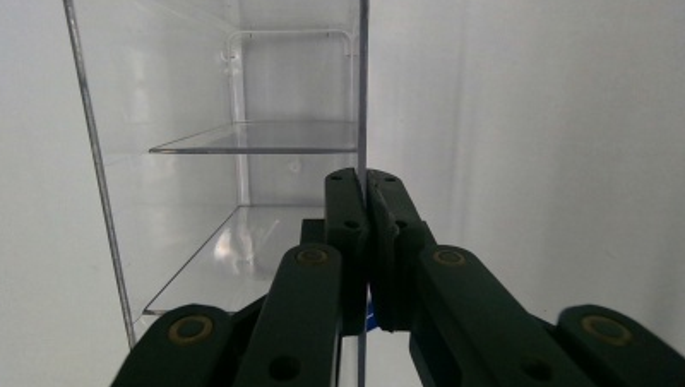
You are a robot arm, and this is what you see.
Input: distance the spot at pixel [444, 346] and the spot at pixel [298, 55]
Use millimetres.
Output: 151
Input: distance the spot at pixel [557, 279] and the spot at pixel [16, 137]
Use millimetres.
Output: 306
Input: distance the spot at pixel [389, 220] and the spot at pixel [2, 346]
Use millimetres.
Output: 313
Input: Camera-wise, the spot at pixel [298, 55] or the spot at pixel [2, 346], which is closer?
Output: spot at pixel [298, 55]
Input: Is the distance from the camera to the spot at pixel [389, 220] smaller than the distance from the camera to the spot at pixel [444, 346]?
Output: no
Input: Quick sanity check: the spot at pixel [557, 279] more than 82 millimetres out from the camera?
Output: yes
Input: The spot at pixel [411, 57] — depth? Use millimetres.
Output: 171
